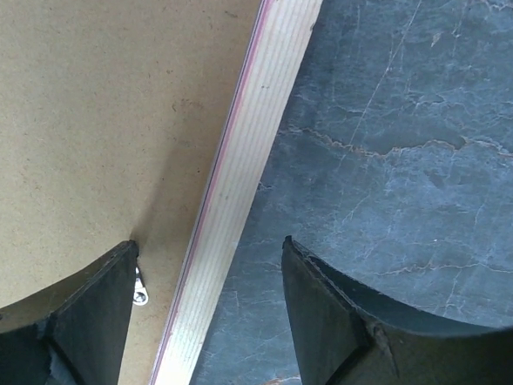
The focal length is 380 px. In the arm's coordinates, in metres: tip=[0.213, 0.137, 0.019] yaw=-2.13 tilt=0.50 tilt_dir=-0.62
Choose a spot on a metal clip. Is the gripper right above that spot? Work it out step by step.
Metal clip: at (144, 296)
Going straight down, the gripper lands at: (207, 238)
Error right in the picture: about -0.029 m
Error up in the picture: about -0.032 m
Picture right, in the arm's axes = (cos(yaw), sin(yaw)) = (cos(-2.13), sin(-2.13)) = (-0.531, -0.848)
Picture up, in the arm's axes = (-sin(yaw), cos(yaw)) = (0.848, -0.531)
Move = error right * picture right + error up * picture up = -0.029 * (-0.531, -0.848) + (-0.032) * (0.848, -0.531) = (-0.012, 0.042) m
Target = tip + move = (0.213, 0.137) + (-0.012, 0.042) = (0.201, 0.179) m
Distance to move = sqrt((-0.012)^2 + 0.042^2) = 0.044 m
Lined up (within 0.02 m)? 0.044 >= 0.02, so no
